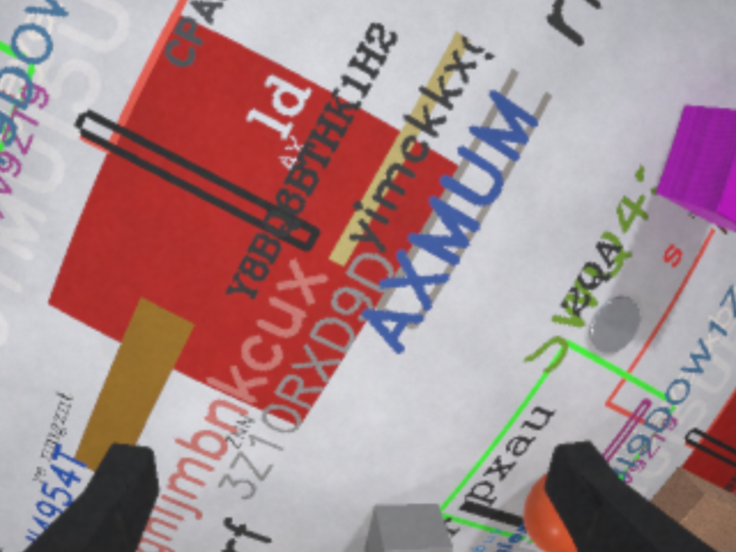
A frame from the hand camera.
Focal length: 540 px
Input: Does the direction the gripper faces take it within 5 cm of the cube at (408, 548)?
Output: No.
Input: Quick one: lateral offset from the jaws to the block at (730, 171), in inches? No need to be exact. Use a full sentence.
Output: To line the gripper up with the block at (730, 171), it needs to move 5 in to the right.
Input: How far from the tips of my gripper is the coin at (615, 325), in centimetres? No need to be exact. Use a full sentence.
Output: The separation between the fingertips and the coin at (615, 325) measures 14 cm.
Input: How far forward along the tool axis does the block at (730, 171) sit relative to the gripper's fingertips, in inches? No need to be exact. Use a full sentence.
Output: Looking down the gripper's axis, the fingertips are behind the block at (730, 171) by 2 in.
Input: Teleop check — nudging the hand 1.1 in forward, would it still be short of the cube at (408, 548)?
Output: Yes.
